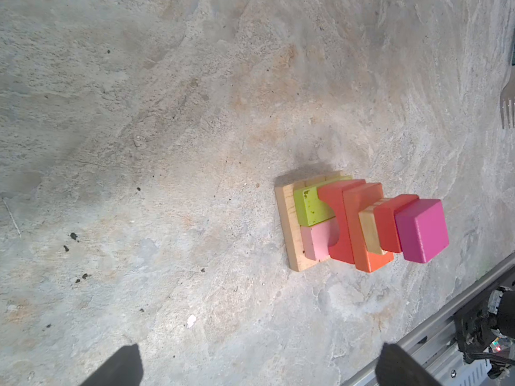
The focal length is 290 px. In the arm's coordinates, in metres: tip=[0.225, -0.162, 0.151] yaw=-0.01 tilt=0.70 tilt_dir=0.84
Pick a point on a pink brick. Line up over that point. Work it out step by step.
Pink brick: pixel (319, 236)
Where the gripper would land: (162, 272)
Gap right in the picture ≈ 0.126 m
Gap up in the picture ≈ 0.021 m
Picture right, in the arm's axes = (cos(yaw), sin(yaw)) = (cos(-0.01), sin(-0.01)) = (1.000, -0.010)
Picture up, in the arm's axes = (-sin(yaw), cos(yaw)) = (0.010, 1.000)
Move = gap right · picture right + gap up · picture up = 0.126 · (1.000, -0.010) + 0.021 · (0.010, 1.000) = (0.126, 0.020) m
Goal = tip + move = (0.225, -0.162) + (0.126, 0.020) = (0.351, -0.142) m
Length of the move = √(0.126² + 0.020²) = 0.128 m
Lined up to begin with (within 0.02 m)? 0.128 ≥ 0.02, so no
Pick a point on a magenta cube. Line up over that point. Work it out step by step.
Magenta cube: pixel (420, 220)
Where the gripper would land: (162, 272)
Gap right in the picture ≈ 0.130 m
Gap up in the picture ≈ 0.038 m
Picture right, in the arm's axes = (cos(yaw), sin(yaw)) = (cos(-0.01), sin(-0.01)) = (1.000, -0.010)
Picture up, in the arm's axes = (-sin(yaw), cos(yaw)) = (0.010, 1.000)
Move = gap right · picture right + gap up · picture up = 0.130 · (1.000, -0.010) + 0.038 · (0.010, 1.000) = (0.130, 0.037) m
Goal = tip + move = (0.225, -0.162) + (0.130, 0.037) = (0.355, -0.125) m
Length of the move = √(0.130² + 0.037²) = 0.135 m
Lined up to begin with (within 0.02 m)? 0.135 ≥ 0.02, so no
